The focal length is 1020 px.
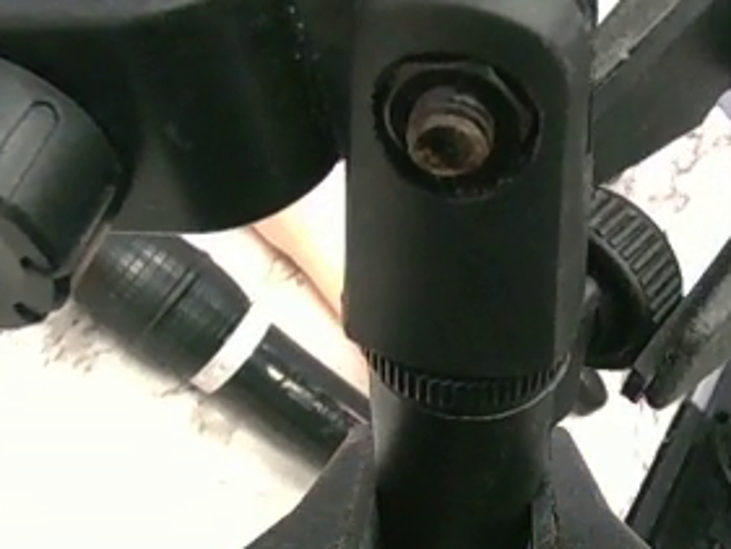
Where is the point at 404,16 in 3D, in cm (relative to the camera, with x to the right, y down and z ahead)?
(0.3, -1.7, 6.9)

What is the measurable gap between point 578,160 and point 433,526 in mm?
47

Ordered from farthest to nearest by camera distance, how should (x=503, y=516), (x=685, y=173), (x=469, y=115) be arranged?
(x=685, y=173) > (x=503, y=516) > (x=469, y=115)

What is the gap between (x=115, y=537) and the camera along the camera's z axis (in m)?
0.362

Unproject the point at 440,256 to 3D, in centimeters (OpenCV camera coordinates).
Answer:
(0.6, -0.1, 8.3)

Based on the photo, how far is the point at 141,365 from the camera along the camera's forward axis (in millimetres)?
397

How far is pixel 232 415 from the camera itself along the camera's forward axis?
1.295 ft

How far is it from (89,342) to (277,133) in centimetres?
32.8

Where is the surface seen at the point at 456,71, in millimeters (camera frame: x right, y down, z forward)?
(6, -14, 70)

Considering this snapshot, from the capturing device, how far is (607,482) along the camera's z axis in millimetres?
489

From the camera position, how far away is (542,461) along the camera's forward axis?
106 mm

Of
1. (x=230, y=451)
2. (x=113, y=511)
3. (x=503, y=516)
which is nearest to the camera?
(x=503, y=516)

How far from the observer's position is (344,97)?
79 millimetres

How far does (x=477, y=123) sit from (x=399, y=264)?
1.7 cm

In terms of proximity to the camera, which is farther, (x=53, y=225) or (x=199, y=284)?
(x=199, y=284)

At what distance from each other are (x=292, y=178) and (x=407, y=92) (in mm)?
15

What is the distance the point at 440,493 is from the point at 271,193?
37mm

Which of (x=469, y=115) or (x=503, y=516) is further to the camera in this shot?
(x=503, y=516)

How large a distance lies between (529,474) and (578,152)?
4.2cm

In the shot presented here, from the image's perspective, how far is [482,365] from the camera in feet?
0.298

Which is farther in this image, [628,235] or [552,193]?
[628,235]

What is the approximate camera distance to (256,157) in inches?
3.19

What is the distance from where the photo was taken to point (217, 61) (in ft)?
0.247
